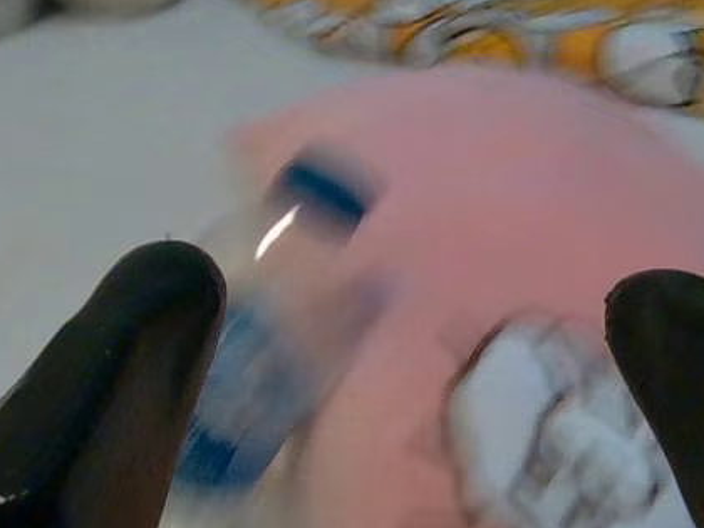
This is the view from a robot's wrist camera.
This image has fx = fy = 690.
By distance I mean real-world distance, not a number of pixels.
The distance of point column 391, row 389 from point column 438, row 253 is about 2.1 inches.
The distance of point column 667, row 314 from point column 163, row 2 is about 42.0 inches.
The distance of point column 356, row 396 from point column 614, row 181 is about 5.4 inches.
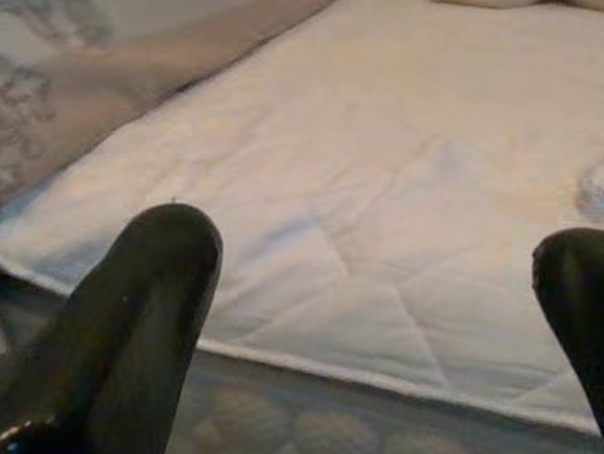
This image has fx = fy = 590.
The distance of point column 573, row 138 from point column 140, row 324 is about 24.4 inches.
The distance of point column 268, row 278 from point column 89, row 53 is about 12.7 inches.
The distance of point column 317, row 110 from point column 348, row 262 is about 11.7 inches.
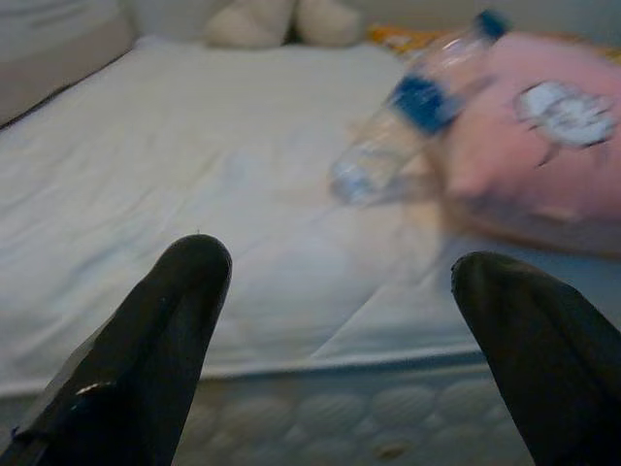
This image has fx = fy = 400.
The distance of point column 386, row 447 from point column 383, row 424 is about 1.5 inches.
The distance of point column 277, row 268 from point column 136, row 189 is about 7.8 inches.
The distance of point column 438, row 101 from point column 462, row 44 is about 2.4 inches.
